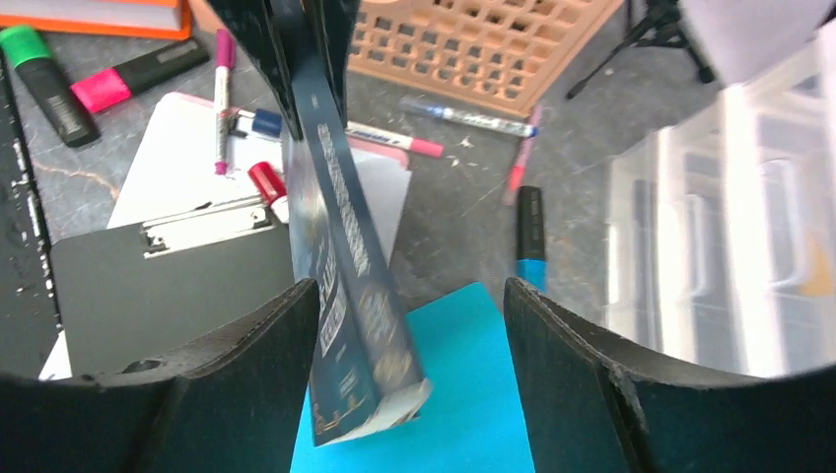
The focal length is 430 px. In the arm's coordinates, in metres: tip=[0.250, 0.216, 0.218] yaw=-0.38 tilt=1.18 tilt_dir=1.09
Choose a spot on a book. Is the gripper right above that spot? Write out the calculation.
Book: pixel (146, 19)
Going straight down, the gripper lands at: (356, 327)
Error right in the image ≈ -0.187 m
Error up in the image ≈ 0.249 m
Image right, in the arm's axes = (cos(yaw), sin(yaw)) = (cos(-0.38), sin(-0.38)) = (0.929, -0.371)
Image up, in the arm's axes = (-sin(yaw), cos(yaw)) = (0.371, 0.929)
Move = error right × image right + error up × image up = -0.187 × (0.929, -0.371) + 0.249 × (0.371, 0.929) = (-0.081, 0.301) m
Target = tip + move = (0.250, 0.216) + (-0.081, 0.301) = (0.169, 0.517) m
Distance to move = √((-0.081)² + 0.301²) = 0.312 m
Lined up (within 0.02 m)? 0.312 ≥ 0.02, so no
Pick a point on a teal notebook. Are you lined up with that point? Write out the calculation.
Teal notebook: pixel (465, 436)
Going straight down, the gripper lands at: (356, 327)
Error right in the image ≈ 0.080 m
Error up in the image ≈ -0.080 m
Image right, in the arm's axes = (cos(yaw), sin(yaw)) = (cos(-0.38), sin(-0.38)) = (0.929, -0.371)
Image up, in the arm's axes = (-sin(yaw), cos(yaw)) = (0.371, 0.929)
Move = error right × image right + error up × image up = 0.080 × (0.929, -0.371) + (-0.080) × (0.371, 0.929) = (0.045, -0.104) m
Target = tip + move = (0.250, 0.216) + (0.045, -0.104) = (0.295, 0.112) m
Distance to move = √(0.045² + (-0.104)²) = 0.113 m
Lined up (within 0.02 m)? 0.113 ≥ 0.02, so no
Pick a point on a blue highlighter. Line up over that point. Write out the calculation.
Blue highlighter: pixel (529, 197)
Going straight down, the gripper lands at: (356, 327)
Error right in the image ≈ 0.156 m
Error up in the image ≈ 0.121 m
Image right, in the arm's axes = (cos(yaw), sin(yaw)) = (cos(-0.38), sin(-0.38)) = (0.929, -0.371)
Image up, in the arm's axes = (-sin(yaw), cos(yaw)) = (0.371, 0.929)
Move = error right × image right + error up × image up = 0.156 × (0.929, -0.371) + 0.121 × (0.371, 0.929) = (0.190, 0.055) m
Target = tip + move = (0.250, 0.216) + (0.190, 0.055) = (0.440, 0.271) m
Distance to move = √(0.190² + 0.055²) = 0.198 m
Lined up to begin with (within 0.02 m)? 0.198 ≥ 0.02, so no
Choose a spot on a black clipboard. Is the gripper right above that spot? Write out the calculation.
Black clipboard: pixel (161, 278)
Going straight down, the gripper lands at: (356, 327)
Error right in the image ≈ -0.149 m
Error up in the image ≈ 0.034 m
Image right, in the arm's axes = (cos(yaw), sin(yaw)) = (cos(-0.38), sin(-0.38)) = (0.929, -0.371)
Image up, in the arm's axes = (-sin(yaw), cos(yaw)) = (0.371, 0.929)
Move = error right × image right + error up × image up = -0.149 × (0.929, -0.371) + 0.034 × (0.371, 0.929) = (-0.126, 0.087) m
Target = tip + move = (0.250, 0.216) + (-0.126, 0.087) = (0.124, 0.303) m
Distance to move = √((-0.126)² + 0.087²) = 0.153 m
Lined up (within 0.02 m)? 0.153 ≥ 0.02, so no
